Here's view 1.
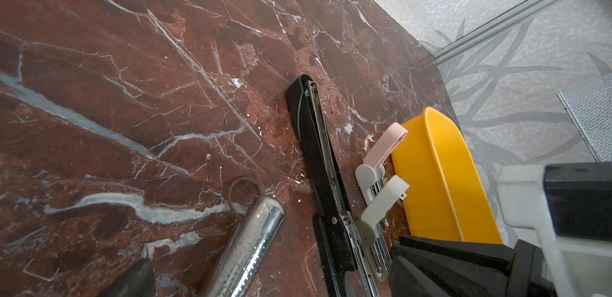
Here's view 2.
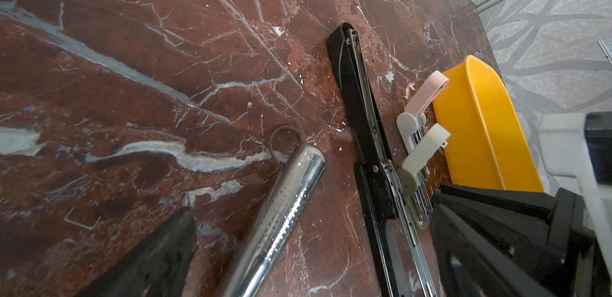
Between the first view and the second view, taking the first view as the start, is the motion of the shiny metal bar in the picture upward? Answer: yes
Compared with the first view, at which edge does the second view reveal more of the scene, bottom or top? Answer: bottom
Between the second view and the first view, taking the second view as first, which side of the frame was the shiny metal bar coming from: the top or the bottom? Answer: the top
